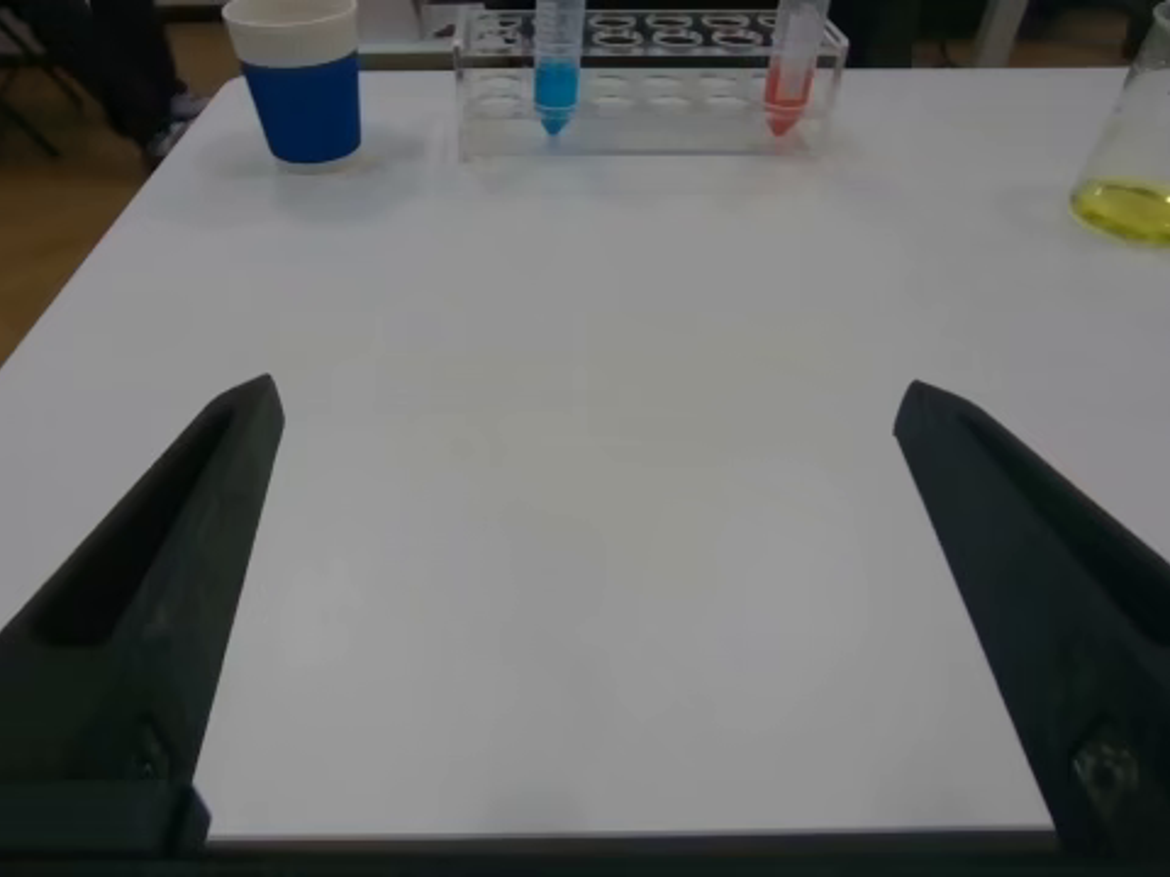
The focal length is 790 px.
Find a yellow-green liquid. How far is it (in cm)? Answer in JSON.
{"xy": [1144, 210], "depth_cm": 42.1}
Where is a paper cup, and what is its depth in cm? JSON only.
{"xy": [293, 35], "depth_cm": 43.4}
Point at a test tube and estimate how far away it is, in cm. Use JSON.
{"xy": [554, 84], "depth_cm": 48.5}
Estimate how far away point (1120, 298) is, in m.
0.39
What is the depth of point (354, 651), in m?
0.25
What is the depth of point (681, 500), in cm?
29.8
